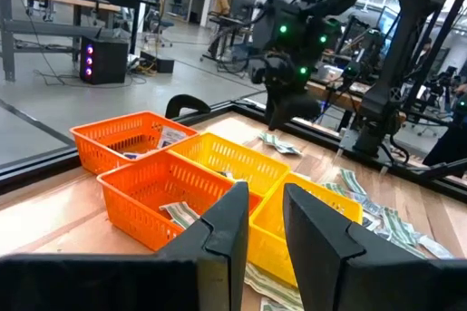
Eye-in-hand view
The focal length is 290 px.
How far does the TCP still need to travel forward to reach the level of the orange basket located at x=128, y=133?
0.357 metres
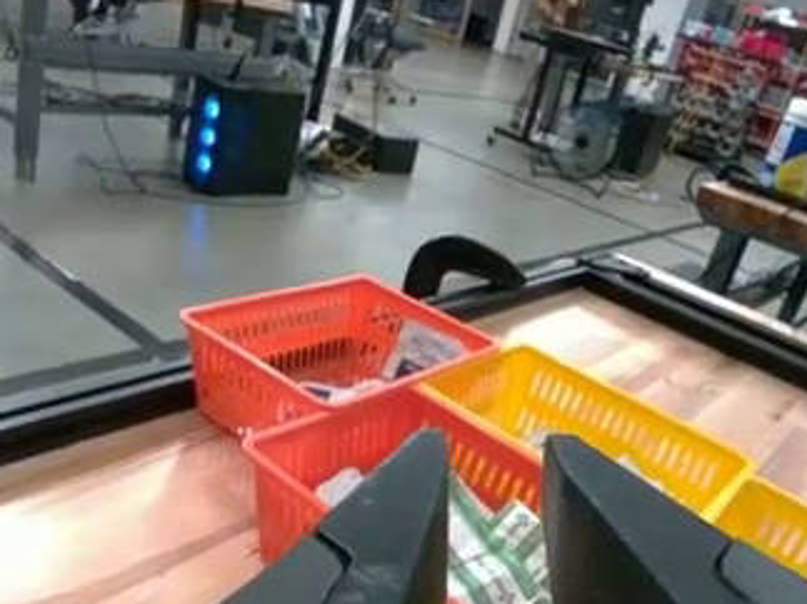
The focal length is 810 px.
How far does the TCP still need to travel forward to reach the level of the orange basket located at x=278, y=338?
0.361 metres
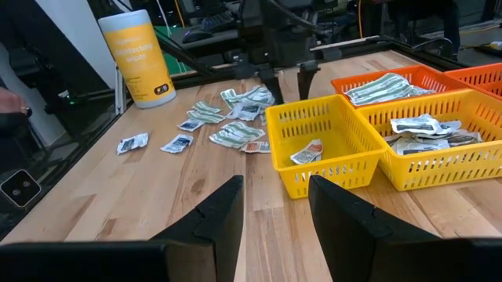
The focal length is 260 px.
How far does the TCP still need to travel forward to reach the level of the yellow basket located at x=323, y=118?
0.278 metres
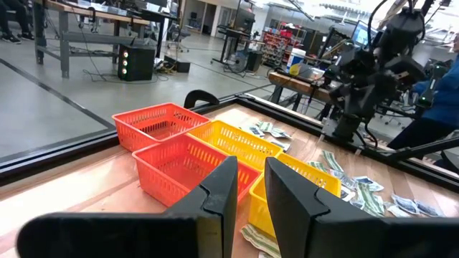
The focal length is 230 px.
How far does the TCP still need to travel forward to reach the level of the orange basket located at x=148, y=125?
0.346 metres
